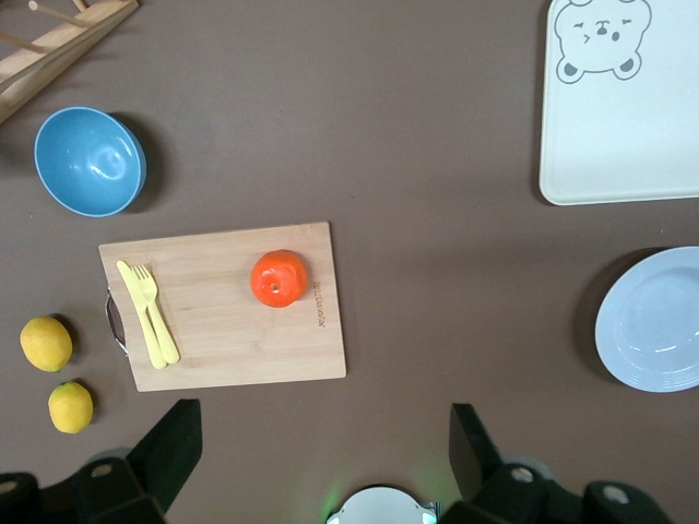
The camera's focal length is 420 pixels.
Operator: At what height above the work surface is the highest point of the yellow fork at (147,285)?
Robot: 19mm.
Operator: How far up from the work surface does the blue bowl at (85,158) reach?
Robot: 46mm.
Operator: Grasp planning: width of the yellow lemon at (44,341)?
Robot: 77mm.
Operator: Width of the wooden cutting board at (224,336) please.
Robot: 323mm.
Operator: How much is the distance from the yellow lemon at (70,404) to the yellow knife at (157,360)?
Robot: 153mm.
